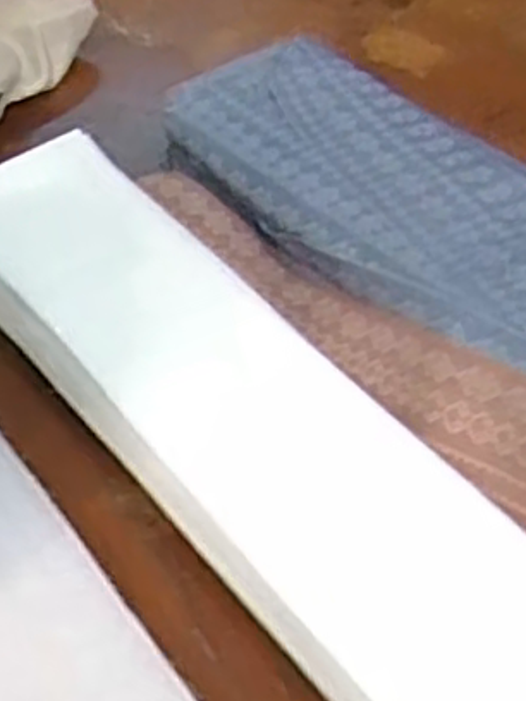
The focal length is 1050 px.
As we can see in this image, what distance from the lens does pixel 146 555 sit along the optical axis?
1.316 feet

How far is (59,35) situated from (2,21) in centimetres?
3.6

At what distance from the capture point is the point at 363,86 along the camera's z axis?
49.0cm

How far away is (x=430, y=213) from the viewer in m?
0.431

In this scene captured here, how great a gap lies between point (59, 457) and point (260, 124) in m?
0.176

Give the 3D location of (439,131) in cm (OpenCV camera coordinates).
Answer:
(7.8, -9.8, 46.9)

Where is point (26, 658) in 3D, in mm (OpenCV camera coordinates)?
(-78, 101, 355)

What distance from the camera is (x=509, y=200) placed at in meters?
0.438

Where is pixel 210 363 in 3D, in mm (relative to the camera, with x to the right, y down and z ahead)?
(-20, 4, 408)

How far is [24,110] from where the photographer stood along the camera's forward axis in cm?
58.7

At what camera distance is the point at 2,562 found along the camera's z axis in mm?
380

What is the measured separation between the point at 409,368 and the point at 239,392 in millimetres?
65

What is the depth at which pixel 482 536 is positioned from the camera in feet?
1.164

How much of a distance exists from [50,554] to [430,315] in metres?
0.164

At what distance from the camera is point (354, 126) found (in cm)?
47.2

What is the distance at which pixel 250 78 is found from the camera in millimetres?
490

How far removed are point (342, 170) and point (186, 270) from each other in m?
0.083
